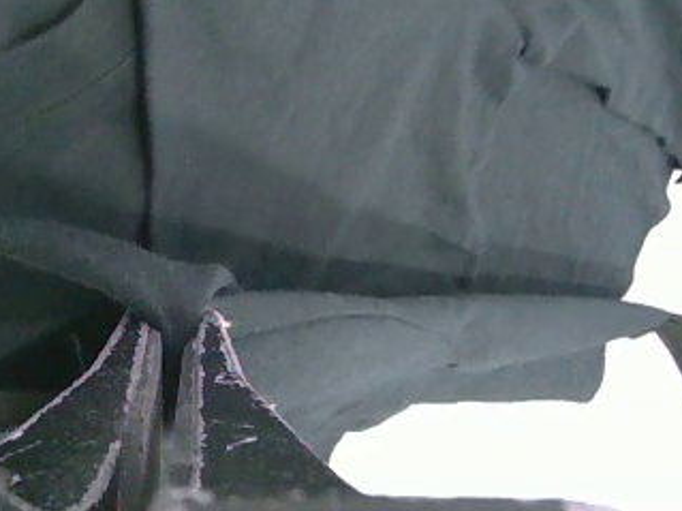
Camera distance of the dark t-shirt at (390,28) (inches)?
about 11.7 in
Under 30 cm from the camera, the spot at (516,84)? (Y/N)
N
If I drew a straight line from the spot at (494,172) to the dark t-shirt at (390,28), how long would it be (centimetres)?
about 14.1 cm
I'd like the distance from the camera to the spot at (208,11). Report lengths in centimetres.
about 22.2 cm
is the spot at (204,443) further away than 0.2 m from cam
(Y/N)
N
